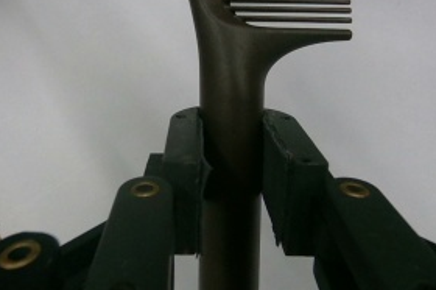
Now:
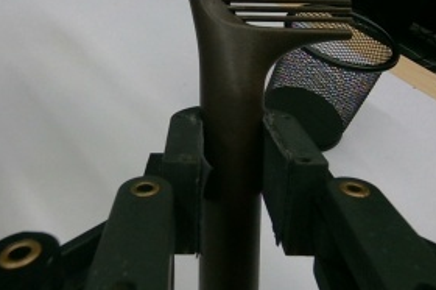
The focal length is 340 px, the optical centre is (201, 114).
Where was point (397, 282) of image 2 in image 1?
on the gripper
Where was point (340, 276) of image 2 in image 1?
on the gripper
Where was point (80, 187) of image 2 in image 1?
out of view
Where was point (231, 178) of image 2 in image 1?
on the gripper
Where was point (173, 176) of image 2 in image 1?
on the gripper
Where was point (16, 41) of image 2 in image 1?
out of view
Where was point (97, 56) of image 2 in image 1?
out of view
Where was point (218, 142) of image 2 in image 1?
on the gripper
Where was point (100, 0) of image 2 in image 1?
out of view
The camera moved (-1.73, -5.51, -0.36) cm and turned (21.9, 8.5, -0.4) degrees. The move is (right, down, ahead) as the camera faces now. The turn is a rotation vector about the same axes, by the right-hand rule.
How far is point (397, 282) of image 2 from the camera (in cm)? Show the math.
Same point in image 1: it moves with the camera, so can't triangulate
Depth by eye ≈ 4.6 cm
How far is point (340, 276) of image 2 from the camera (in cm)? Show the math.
Same point in image 1: it moves with the camera, so can't triangulate
Depth by eye ≈ 6.2 cm
